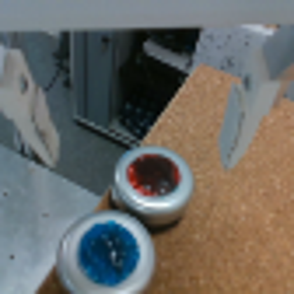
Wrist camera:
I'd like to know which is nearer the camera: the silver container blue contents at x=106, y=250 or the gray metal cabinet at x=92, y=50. the silver container blue contents
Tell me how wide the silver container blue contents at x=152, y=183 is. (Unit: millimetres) roughly 62 mm
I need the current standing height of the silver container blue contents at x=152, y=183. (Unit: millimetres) roughly 40 mm
